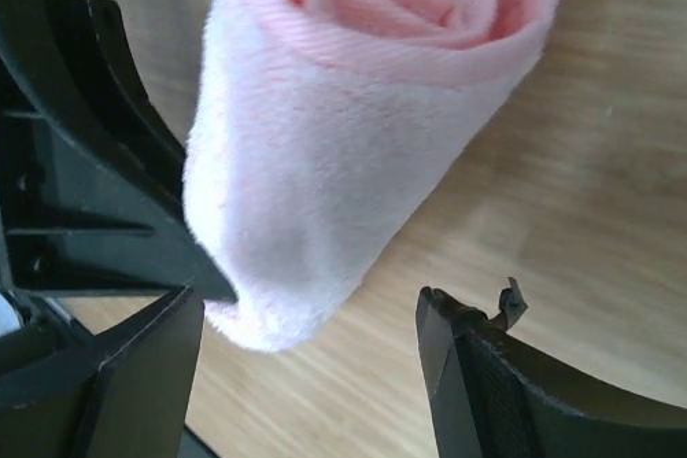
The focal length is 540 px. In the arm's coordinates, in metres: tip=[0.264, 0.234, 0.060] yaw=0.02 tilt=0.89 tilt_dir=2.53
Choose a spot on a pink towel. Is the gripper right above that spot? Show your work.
Pink towel: pixel (362, 52)
Going straight down, the gripper lands at: (352, 279)
Error right in the image ≈ 0.019 m
Error up in the image ≈ 0.067 m
Image right, in the arm's axes = (cos(yaw), sin(yaw)) = (cos(0.02), sin(0.02)) = (1.000, 0.020)
Image up, in the arm's axes = (-sin(yaw), cos(yaw)) = (-0.020, 1.000)
Move = error right * image right + error up * image up = 0.019 * (1.000, 0.020) + 0.067 * (-0.020, 1.000) = (0.018, 0.067) m
Goal = tip + move = (0.264, 0.234) + (0.018, 0.067) = (0.282, 0.301) m
Length of the move = sqrt(0.018^2 + 0.067^2) = 0.069 m
Lined up (within 0.02 m)? 0.069 >= 0.02, so no
